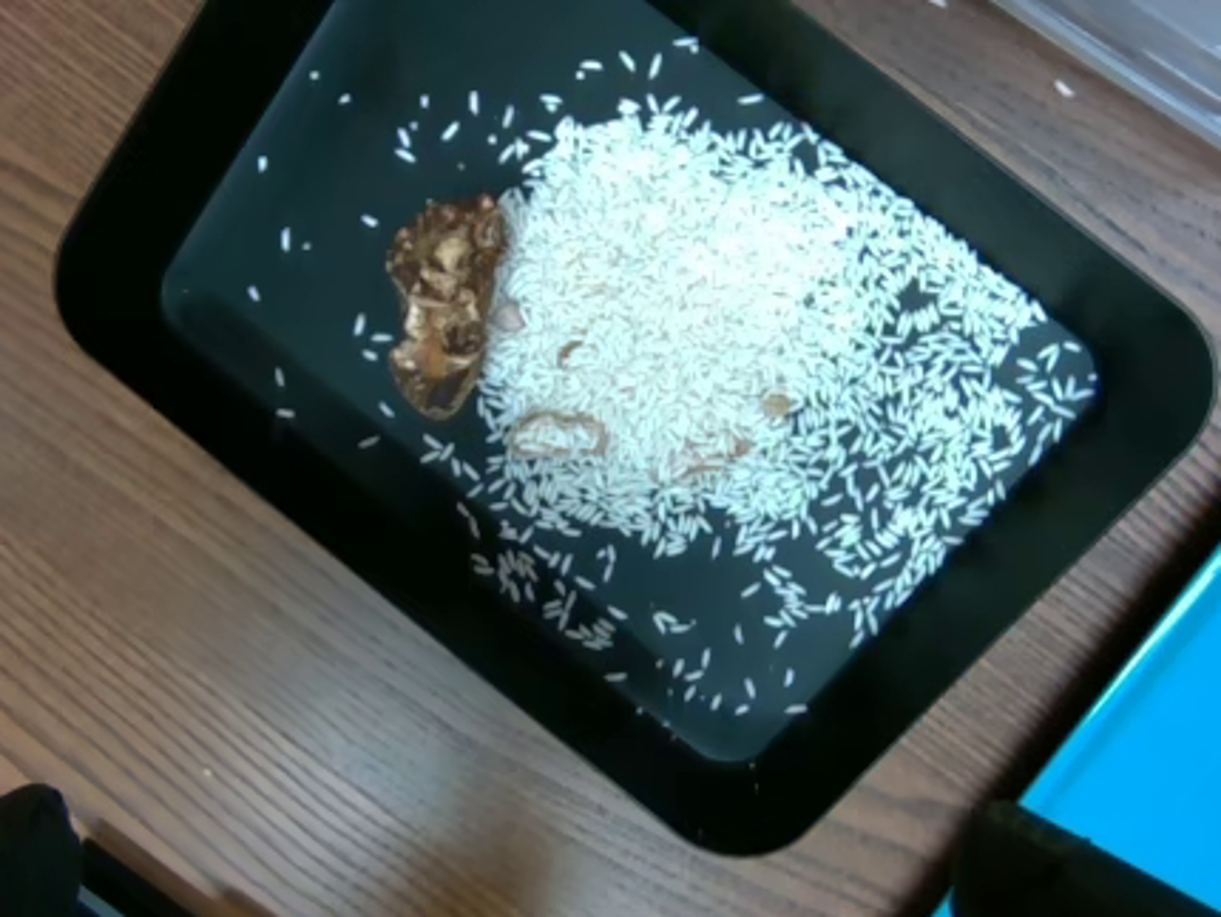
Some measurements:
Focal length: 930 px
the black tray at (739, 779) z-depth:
11.4 inches
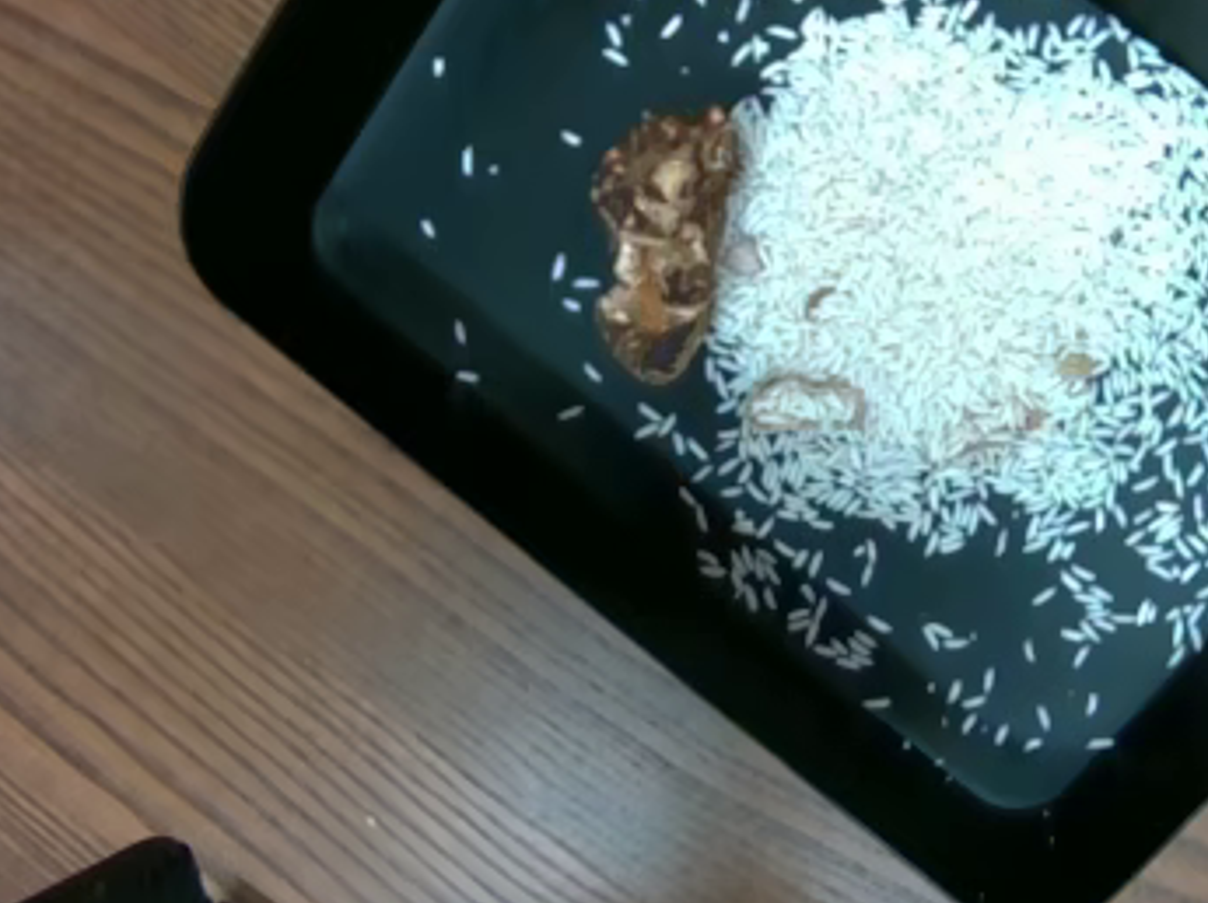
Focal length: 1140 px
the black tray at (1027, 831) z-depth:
11.4 inches
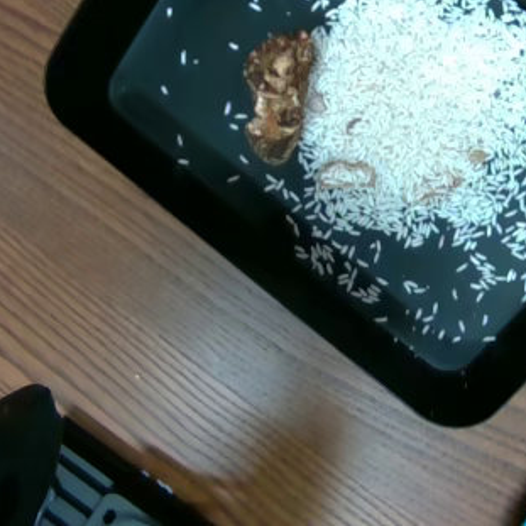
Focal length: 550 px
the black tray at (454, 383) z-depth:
11.3 inches
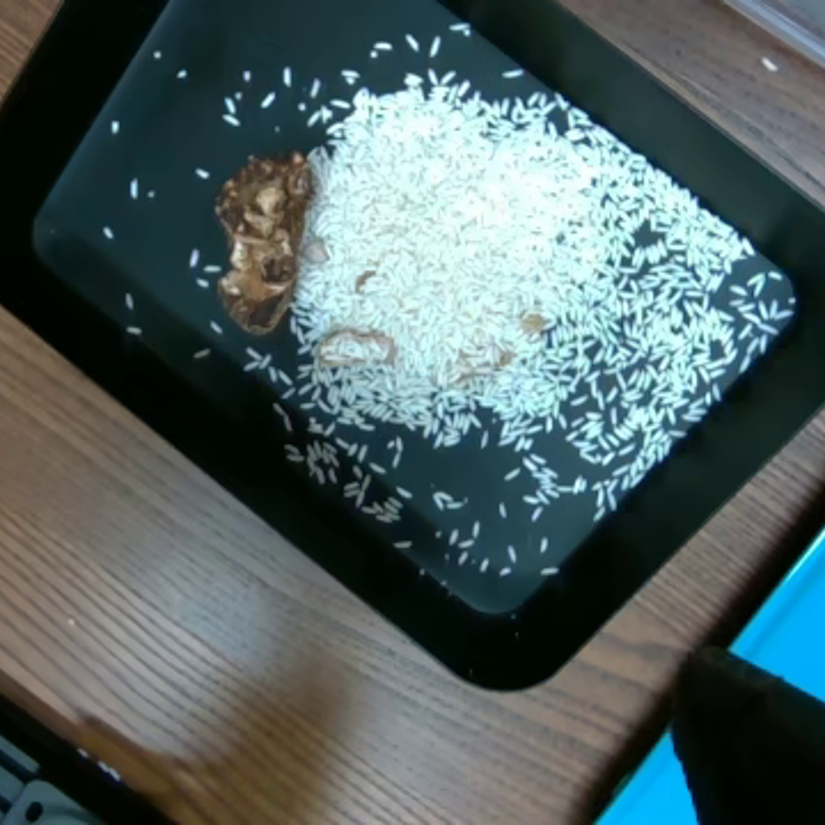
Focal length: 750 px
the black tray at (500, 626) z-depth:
11.4 inches
